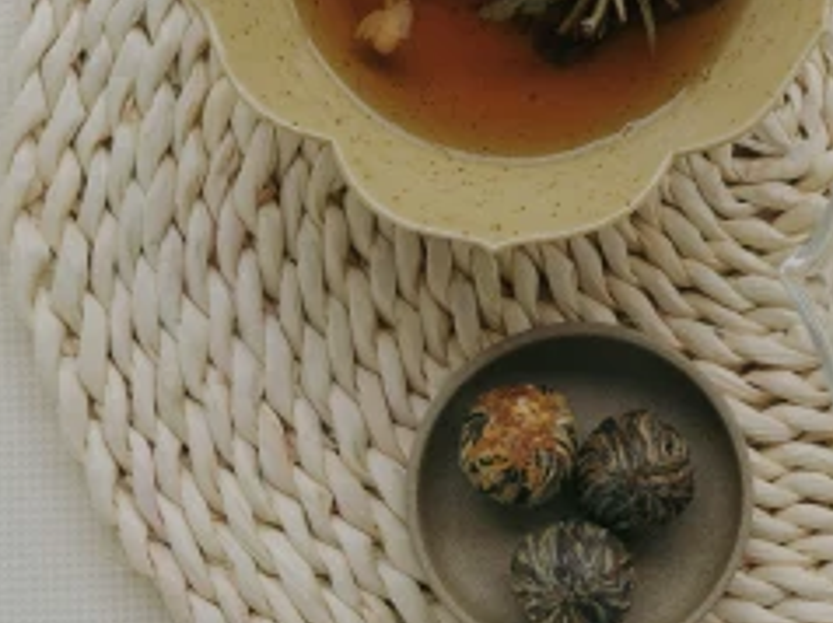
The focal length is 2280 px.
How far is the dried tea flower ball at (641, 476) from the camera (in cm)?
60.2
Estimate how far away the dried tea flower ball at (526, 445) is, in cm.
59.6
